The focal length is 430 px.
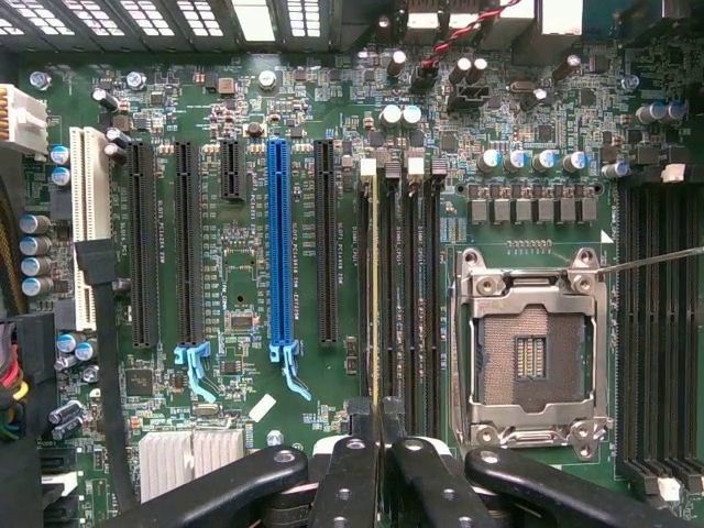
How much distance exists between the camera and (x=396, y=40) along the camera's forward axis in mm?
196

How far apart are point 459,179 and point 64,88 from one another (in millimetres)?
183

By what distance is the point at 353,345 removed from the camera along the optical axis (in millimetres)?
201

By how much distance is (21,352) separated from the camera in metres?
0.173

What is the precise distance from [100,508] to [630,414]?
0.255 metres

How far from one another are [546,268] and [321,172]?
0.114 m

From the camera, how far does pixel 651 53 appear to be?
0.205 meters

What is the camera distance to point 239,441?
196 millimetres

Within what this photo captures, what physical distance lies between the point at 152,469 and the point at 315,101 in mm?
180

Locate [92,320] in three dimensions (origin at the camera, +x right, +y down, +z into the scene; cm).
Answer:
(-10.9, 2.2, 18.2)

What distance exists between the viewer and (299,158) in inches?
7.79

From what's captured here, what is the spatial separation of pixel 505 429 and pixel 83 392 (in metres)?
0.196

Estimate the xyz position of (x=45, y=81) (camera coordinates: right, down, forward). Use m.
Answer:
(-0.135, -0.083, 0.190)

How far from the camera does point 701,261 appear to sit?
209 mm

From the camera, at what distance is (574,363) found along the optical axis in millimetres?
204

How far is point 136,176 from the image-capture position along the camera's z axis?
187 mm

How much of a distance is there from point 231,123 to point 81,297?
0.099m

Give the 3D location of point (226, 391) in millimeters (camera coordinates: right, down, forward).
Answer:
(-57, 56, 199)
